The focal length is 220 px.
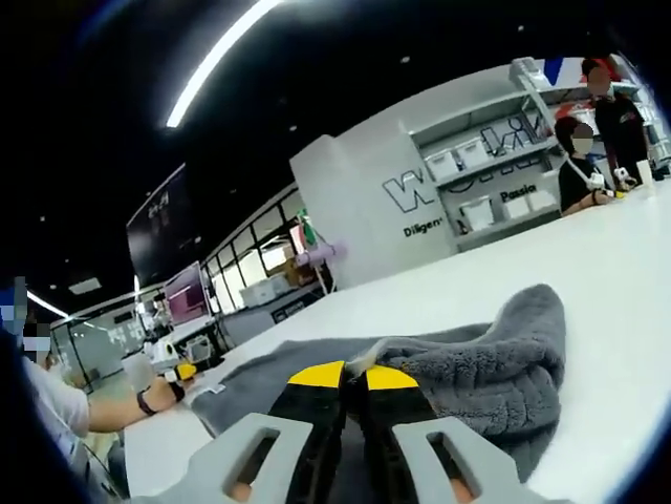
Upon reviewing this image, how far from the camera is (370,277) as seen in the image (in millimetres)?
2855

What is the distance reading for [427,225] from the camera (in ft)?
8.370

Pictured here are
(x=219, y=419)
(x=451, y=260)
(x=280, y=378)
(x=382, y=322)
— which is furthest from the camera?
(x=451, y=260)

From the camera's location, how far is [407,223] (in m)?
2.658

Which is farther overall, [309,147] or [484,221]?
[309,147]

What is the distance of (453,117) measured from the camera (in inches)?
63.94

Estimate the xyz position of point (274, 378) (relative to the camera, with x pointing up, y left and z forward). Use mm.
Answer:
(-226, 147, 373)

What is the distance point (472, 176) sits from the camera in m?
2.157

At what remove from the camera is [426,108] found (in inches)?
86.31

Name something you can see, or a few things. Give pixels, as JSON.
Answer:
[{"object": "towel", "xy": [492, 368]}]

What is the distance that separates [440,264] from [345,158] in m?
2.376

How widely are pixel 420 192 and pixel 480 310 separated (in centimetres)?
243.4

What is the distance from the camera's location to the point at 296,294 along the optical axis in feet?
8.312

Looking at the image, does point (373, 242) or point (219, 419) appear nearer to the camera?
point (219, 419)

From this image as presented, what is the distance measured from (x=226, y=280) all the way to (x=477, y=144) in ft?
20.232

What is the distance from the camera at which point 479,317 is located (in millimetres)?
318

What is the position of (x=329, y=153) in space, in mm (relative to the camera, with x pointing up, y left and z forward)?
(1474, 267, 2728)

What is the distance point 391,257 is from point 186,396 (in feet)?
8.760
